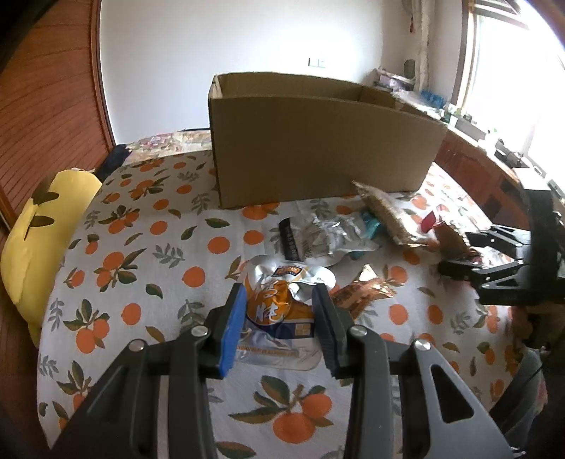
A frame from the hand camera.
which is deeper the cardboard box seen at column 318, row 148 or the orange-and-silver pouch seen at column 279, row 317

The cardboard box.

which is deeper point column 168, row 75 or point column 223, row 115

Point column 168, row 75.

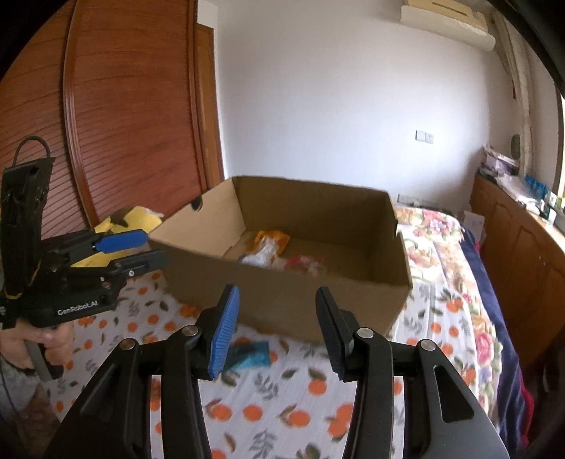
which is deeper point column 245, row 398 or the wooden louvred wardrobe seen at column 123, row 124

The wooden louvred wardrobe seen at column 123, row 124.

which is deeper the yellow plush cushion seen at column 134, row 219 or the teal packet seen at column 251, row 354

The yellow plush cushion.

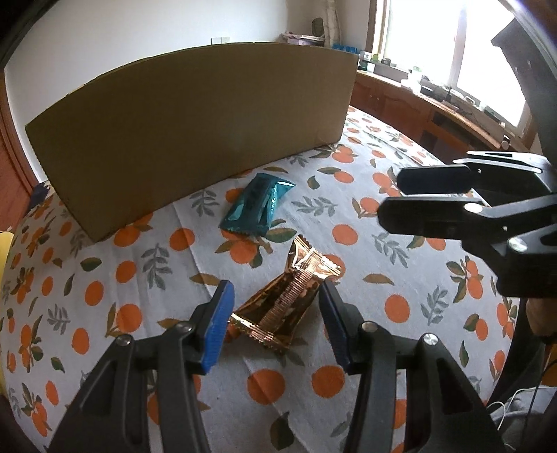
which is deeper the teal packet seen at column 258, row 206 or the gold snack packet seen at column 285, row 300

The teal packet.

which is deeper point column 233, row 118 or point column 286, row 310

Point column 233, row 118.

